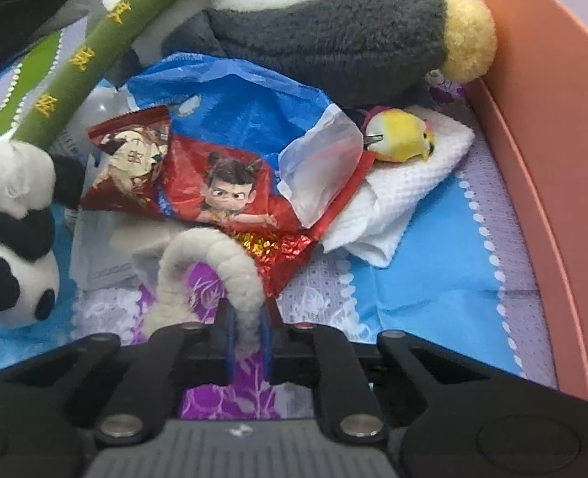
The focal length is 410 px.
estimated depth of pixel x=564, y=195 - 15.6cm
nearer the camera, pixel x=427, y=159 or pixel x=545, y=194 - pixel x=545, y=194
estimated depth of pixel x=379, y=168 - 22.7cm
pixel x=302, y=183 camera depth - 20.5cm
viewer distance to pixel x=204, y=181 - 22.3cm
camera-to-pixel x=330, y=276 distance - 21.5cm
